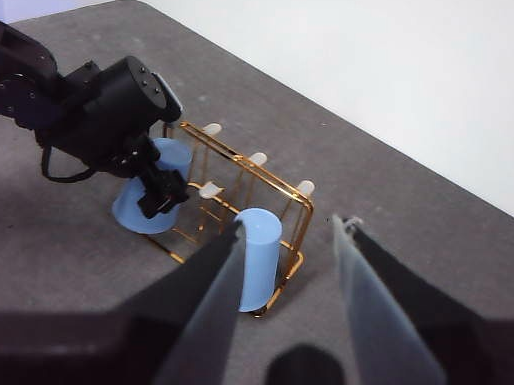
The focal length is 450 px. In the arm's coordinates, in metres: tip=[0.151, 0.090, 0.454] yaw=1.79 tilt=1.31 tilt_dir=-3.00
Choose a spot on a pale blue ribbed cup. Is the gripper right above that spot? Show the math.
Pale blue ribbed cup: pixel (263, 227)
Where the gripper would land: below the image
Gap right in the image ~ 0.042 m
Gap up in the image ~ 0.263 m
Image right, in the arm's axes = (cos(yaw), sin(yaw)) = (cos(1.79), sin(1.79)) = (-0.217, 0.976)
Image up, in the arm's axes = (-sin(yaw), cos(yaw)) = (-0.976, -0.217)
Move = gap right * image right + gap up * image up = 0.042 * (-0.217, 0.976) + 0.263 * (-0.976, -0.217) = (-0.266, -0.016) m
Goal = tip + move = (0.151, 0.090) + (-0.266, -0.016) = (-0.115, 0.074) m
Length of the move = sqrt((-0.266)**2 + (-0.016)**2) = 0.266 m
Lined up (within 0.02 m)? 0.266 >= 0.02, so no
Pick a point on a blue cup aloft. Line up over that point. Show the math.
Blue cup aloft: pixel (174, 152)
Where the gripper would land: below the image
Gap right in the image ~ -0.079 m
Gap up in the image ~ 0.341 m
Image right, in the arm's axes = (cos(yaw), sin(yaw)) = (cos(1.79), sin(1.79)) = (-0.217, 0.976)
Image up, in the arm's axes = (-sin(yaw), cos(yaw)) = (-0.976, -0.217)
Move = gap right * image right + gap up * image up = -0.079 * (-0.217, 0.976) + 0.341 * (-0.976, -0.217) = (-0.316, -0.151) m
Goal = tip + move = (0.151, 0.090) + (-0.316, -0.151) = (-0.165, -0.061) m
Length of the move = sqrt((-0.316)**2 + (-0.151)**2) = 0.350 m
Lined up to begin with (within 0.02 m)? 0.350 >= 0.02, so no
